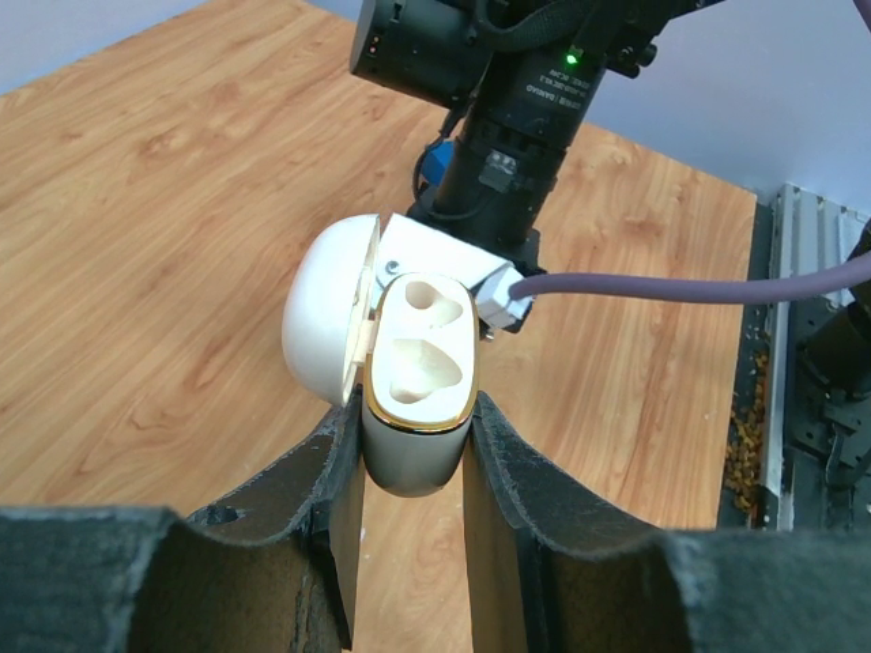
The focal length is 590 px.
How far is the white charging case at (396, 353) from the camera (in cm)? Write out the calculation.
Actual span ~ 4.9 cm
Endpoints: (313, 245), (463, 440)
Apparent span = sqrt((463 - 313)**2 + (440 - 245)**2) = 246 px
Depth = focal length * actual span / apparent span = 590 * 4.9 / 246 = 11.8 cm
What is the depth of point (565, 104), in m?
0.277
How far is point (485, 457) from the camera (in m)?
0.104
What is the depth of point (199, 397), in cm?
39.1
